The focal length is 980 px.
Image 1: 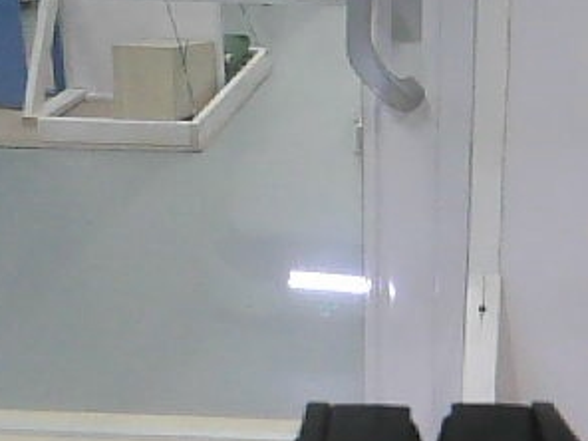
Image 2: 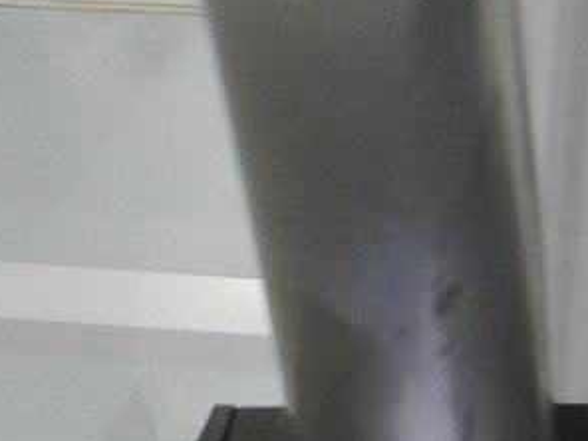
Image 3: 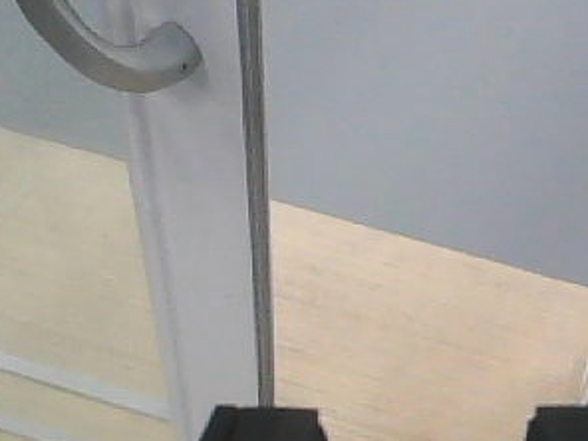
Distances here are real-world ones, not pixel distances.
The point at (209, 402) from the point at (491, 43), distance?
1.238 meters
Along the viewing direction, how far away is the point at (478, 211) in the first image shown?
0.990 meters
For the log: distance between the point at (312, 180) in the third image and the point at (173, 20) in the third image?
1.050 meters
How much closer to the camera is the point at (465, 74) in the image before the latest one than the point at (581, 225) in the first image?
0.903 meters
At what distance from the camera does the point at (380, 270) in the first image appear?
1.011 meters
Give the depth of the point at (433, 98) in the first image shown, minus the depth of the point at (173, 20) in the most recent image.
0.428 meters
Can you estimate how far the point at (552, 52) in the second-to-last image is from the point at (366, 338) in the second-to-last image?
0.107 meters
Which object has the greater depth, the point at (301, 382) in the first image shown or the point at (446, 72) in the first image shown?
the point at (301, 382) in the first image shown
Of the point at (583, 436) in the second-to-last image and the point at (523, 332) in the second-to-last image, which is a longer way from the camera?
the point at (583, 436) in the second-to-last image
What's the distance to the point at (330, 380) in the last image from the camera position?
1.285 meters
